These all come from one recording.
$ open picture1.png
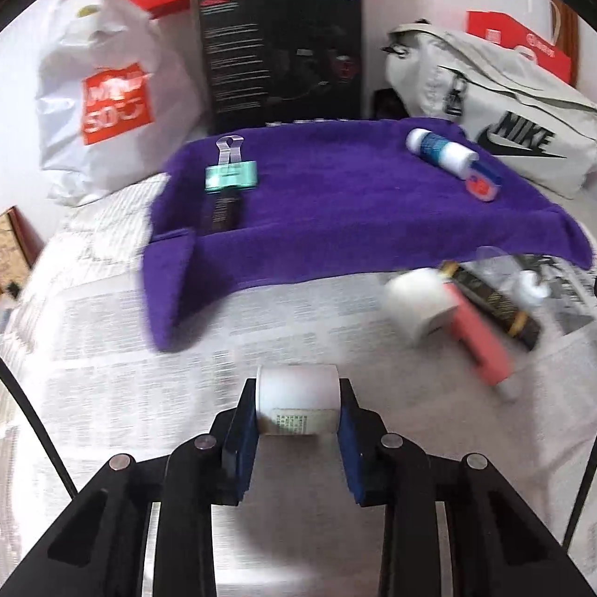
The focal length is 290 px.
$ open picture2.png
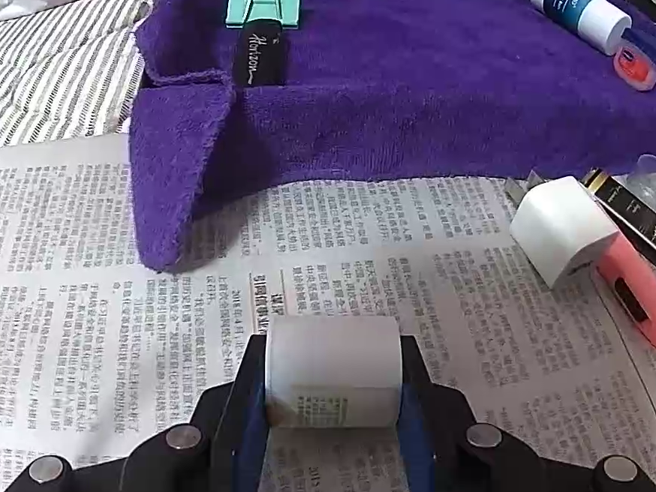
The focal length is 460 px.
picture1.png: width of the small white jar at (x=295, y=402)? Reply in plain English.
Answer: About 31 millimetres.
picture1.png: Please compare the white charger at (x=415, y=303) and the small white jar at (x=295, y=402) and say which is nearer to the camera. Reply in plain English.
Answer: The small white jar is in front.
